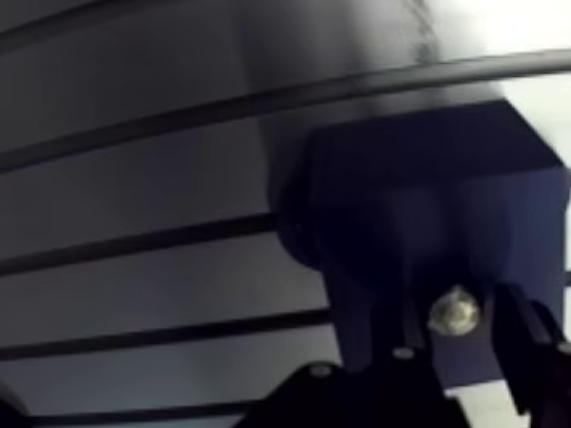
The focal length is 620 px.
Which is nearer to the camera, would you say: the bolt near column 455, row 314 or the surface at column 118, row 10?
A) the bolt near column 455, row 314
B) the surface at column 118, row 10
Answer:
A) the bolt near column 455, row 314
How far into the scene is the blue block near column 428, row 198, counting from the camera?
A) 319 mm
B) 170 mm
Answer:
B) 170 mm
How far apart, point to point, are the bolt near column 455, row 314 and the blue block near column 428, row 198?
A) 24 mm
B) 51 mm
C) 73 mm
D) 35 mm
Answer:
D) 35 mm
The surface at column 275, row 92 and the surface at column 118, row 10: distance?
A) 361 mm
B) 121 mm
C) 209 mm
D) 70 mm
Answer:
D) 70 mm
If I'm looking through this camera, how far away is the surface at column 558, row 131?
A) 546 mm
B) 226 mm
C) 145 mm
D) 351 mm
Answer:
B) 226 mm
